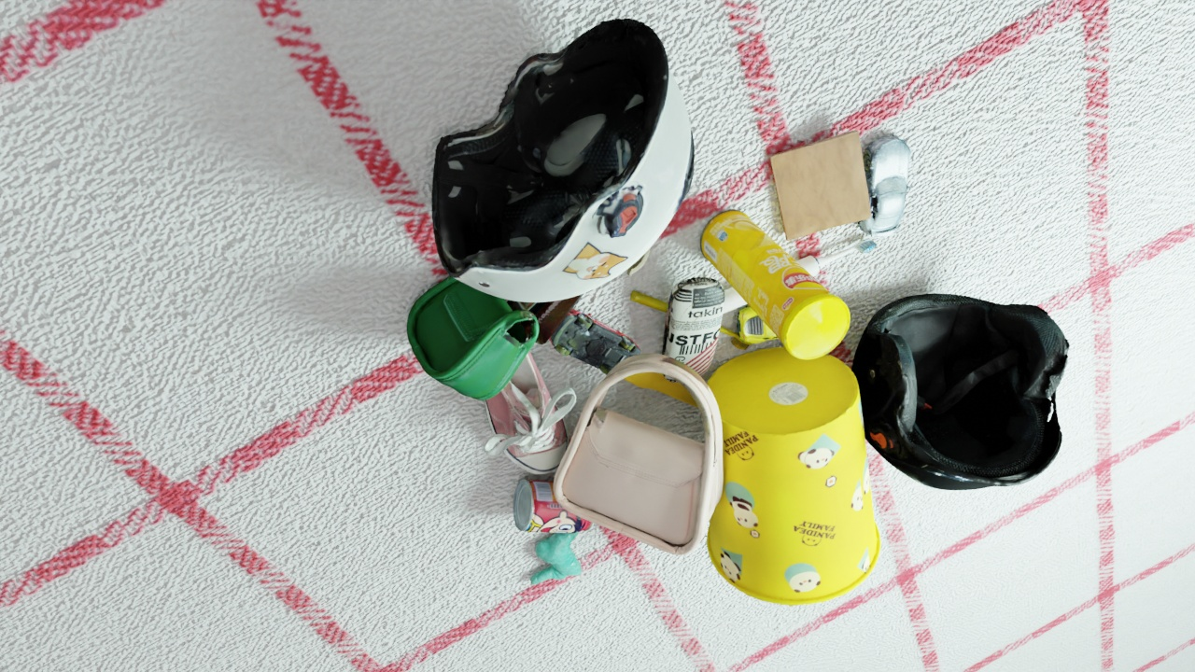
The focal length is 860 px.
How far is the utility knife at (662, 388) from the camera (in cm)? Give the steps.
Opposite edges: (625, 379), (695, 403)
Actual size parallel to the image plane ≈ 9.3 cm
Apparent size = sqrt((695 - 625)^2 + (403 - 379)^2) = 74 px
Distance = focal length * actual size / apparent size = 860 * 9.3 / 74 = 108.1 cm
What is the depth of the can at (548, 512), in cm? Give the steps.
Opposite edges: (515, 523), (591, 523)
Actual size parallel to the image plane ≈ 9.7 cm
Apparent size = 591 - 515 = 76 px
Distance = focal length * actual size / apparent size = 860 * 9.7 / 76 = 109.8 cm
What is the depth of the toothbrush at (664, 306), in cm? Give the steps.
Opposite edges: (630, 293), (748, 345)
Actual size parallel to the image plane ≈ 15.6 cm
Apparent size = sqrt((748 - 630)^2 + (345 - 293)^2) = 129 px
Distance = focal length * actual size / apparent size = 860 * 15.6 / 129 = 104.0 cm
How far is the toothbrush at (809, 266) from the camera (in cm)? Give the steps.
Opposite edges: (724, 300), (875, 242)
Actual size parallel to the image plane ≈ 19.7 cm
Apparent size = sqrt((875 - 724)^2 + (300 - 242)^2) = 162 px
Distance = focal length * actual size / apparent size = 860 * 19.7 / 162 = 104.6 cm
